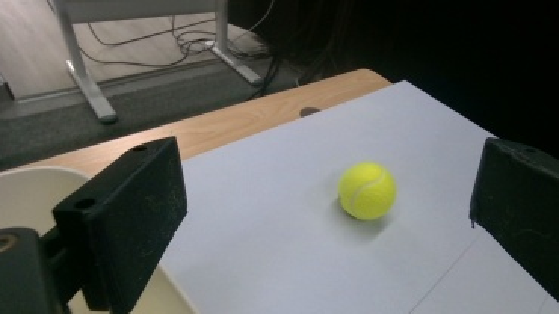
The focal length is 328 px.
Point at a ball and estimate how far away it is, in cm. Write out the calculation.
Position in the image: (366, 189)
Endpoints: (337, 191), (397, 191)
Size in pixels = 397 - 337 = 60 px
Actual size: about 6.5 cm
Distance from the camera = focal length * actual size / size in pixels = 328 * 6.5 / 60 = 35.5 cm
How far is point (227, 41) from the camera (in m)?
2.148
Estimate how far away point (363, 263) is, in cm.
34.1
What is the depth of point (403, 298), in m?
0.320
